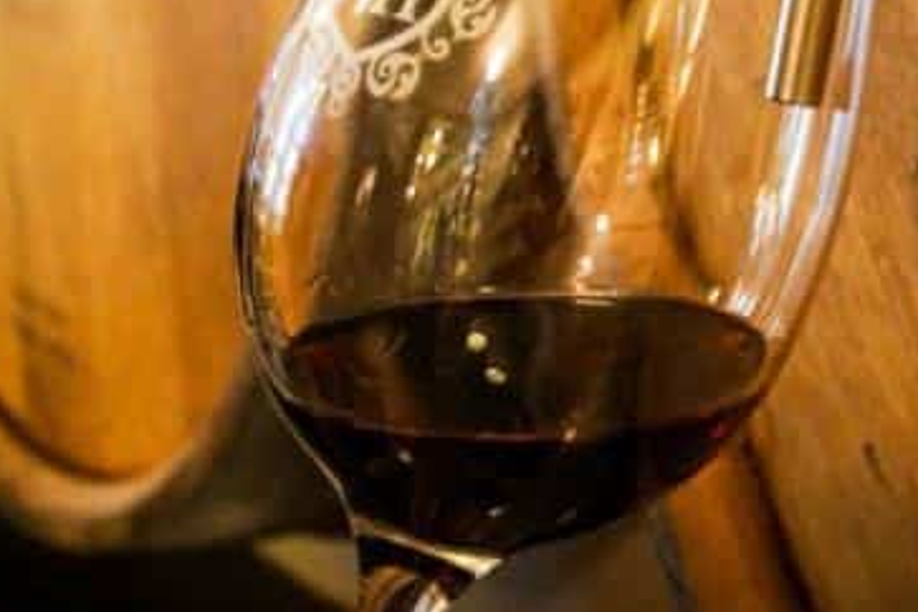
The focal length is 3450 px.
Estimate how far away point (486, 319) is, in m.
0.548
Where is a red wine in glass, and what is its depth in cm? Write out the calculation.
Location: (519, 413)
Edges: (297, 428), (757, 388)
Apparent span = √((757 − 297)² + (428 − 388)²) = 462 px
Physical span ≈ 7.3 cm
Distance = focal length × physical span ÷ apparent span = 3450 × 7.3 ÷ 462 = 54.5 cm
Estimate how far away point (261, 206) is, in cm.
56.6
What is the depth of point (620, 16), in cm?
55.0
